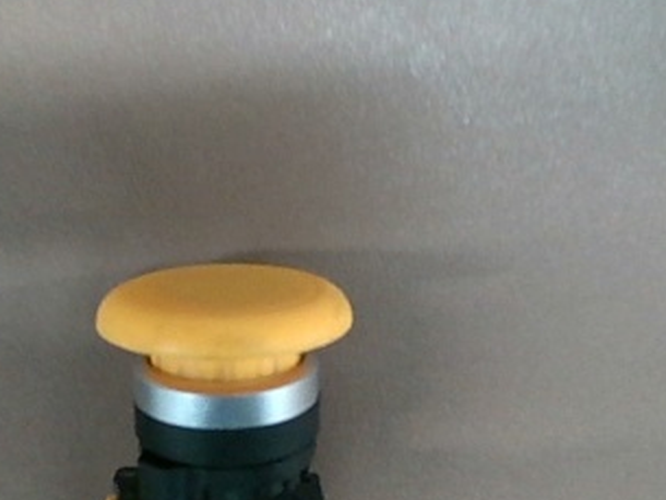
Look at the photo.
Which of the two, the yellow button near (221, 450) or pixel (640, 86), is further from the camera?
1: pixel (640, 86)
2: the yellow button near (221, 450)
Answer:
1
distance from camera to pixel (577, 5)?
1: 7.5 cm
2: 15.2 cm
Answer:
2
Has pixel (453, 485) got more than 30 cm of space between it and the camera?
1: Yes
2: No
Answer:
2
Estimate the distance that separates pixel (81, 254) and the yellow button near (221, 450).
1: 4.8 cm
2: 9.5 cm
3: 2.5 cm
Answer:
1
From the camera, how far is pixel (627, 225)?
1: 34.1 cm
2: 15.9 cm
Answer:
2
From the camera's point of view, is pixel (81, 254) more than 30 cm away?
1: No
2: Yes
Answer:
1
